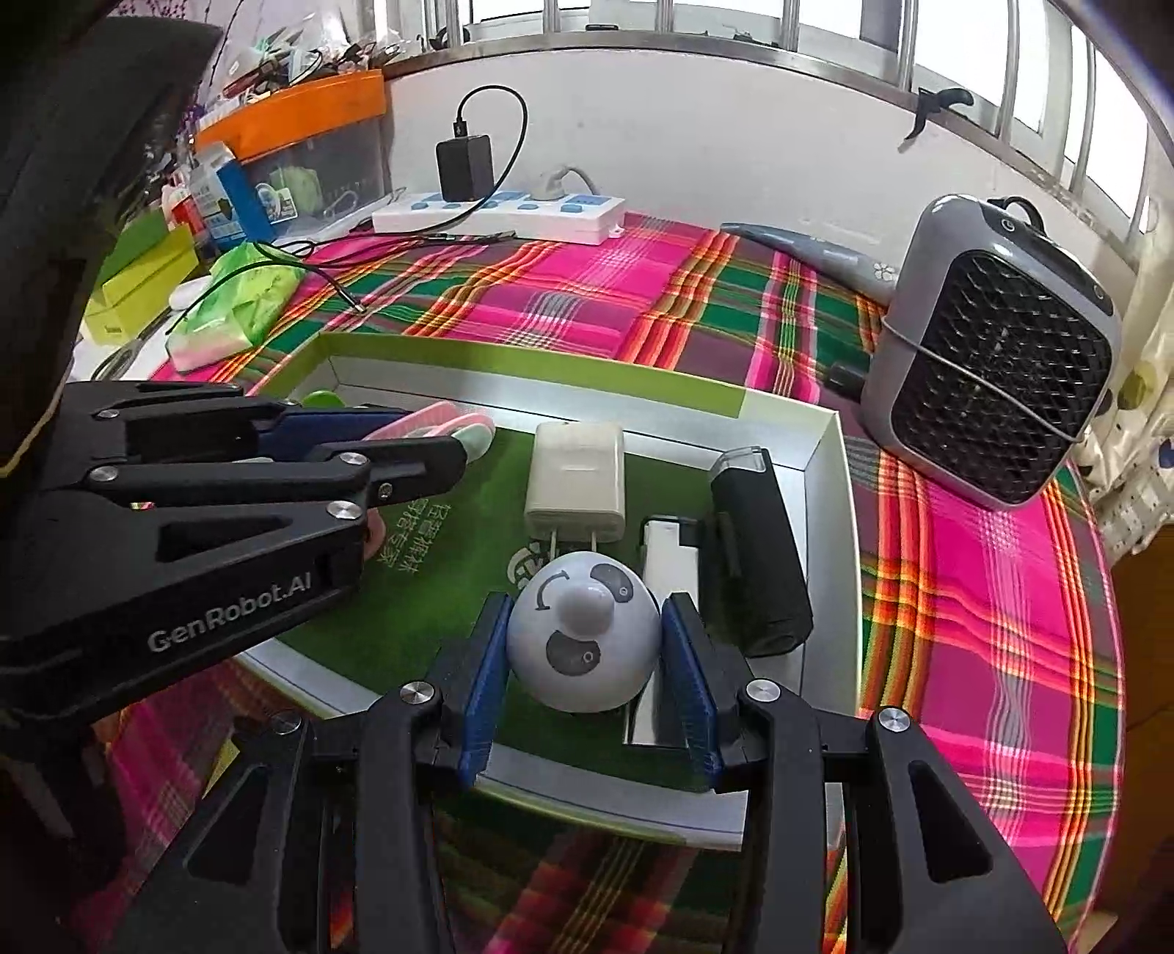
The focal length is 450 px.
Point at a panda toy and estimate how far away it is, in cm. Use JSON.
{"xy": [585, 624], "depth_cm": 10.2}
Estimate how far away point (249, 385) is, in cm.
22.4
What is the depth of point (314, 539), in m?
0.067
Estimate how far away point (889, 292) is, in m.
0.269
